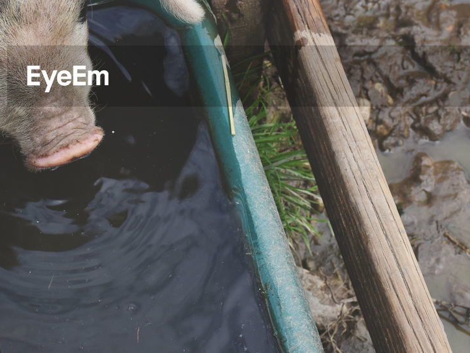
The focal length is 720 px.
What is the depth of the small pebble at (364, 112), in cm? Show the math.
Opposite edges: (360, 97), (367, 123)
Physical size ~ 11.2 cm
Size in pixels = sqrt((367 - 360)**2 + (123 - 97)**2) = 27 px
Depth = focal length * physical size / size in pixels = 720 * 11.2 / 27 = 298.7 cm
